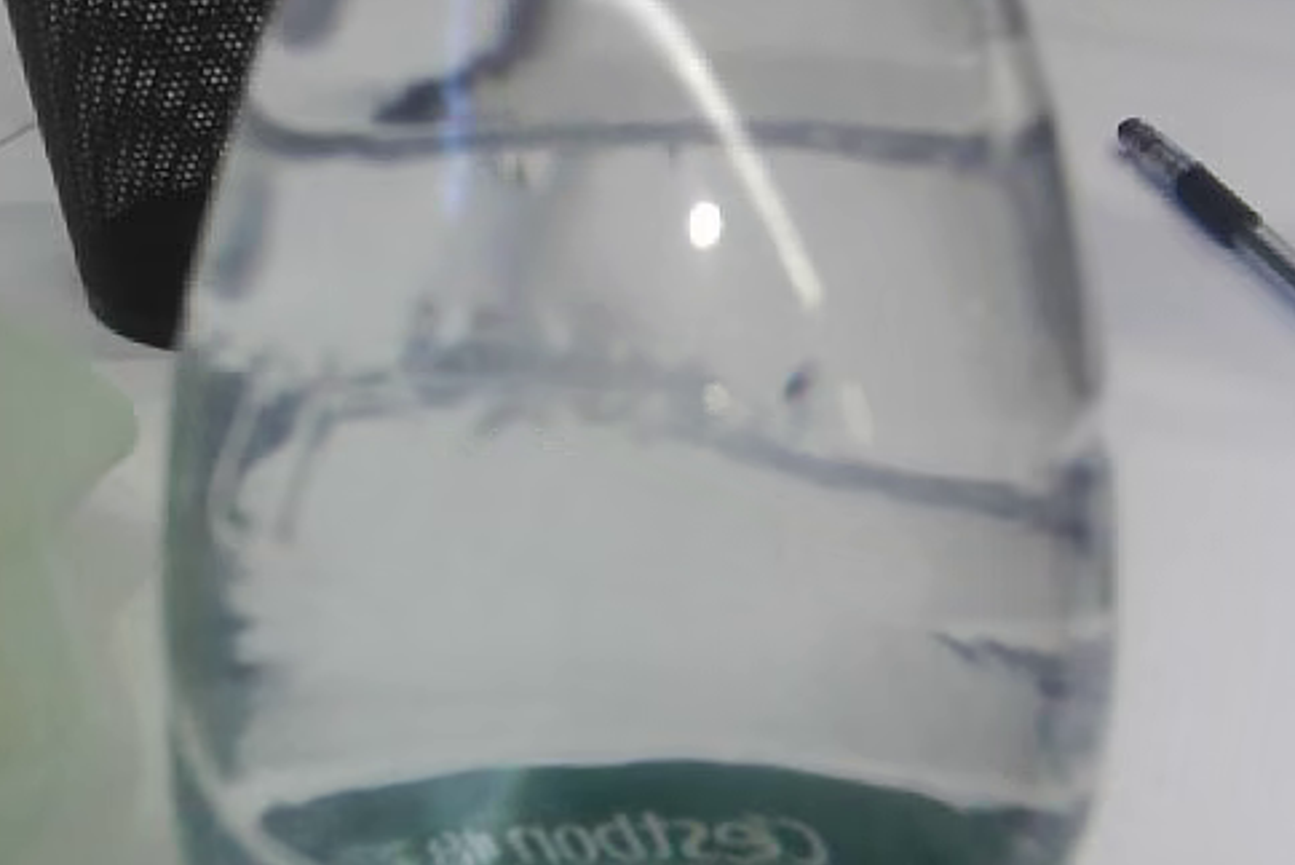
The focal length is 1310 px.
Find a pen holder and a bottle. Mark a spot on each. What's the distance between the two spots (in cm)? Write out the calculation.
Pen holder: pixel (137, 36), depth ≈ 26.3 cm
Bottle: pixel (638, 601), depth ≈ 24.9 cm
Gap in the image plane ≈ 14.9 cm
Depth gap = 26.3 - 24.9 = 1.4 cm
Total distance = √(gap in the image plane² + depth gap²) = √(14.9² + 1.4²) = 15.0 cm
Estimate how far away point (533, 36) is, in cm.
39.7
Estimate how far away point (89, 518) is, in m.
0.26
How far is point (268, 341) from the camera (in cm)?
30.3
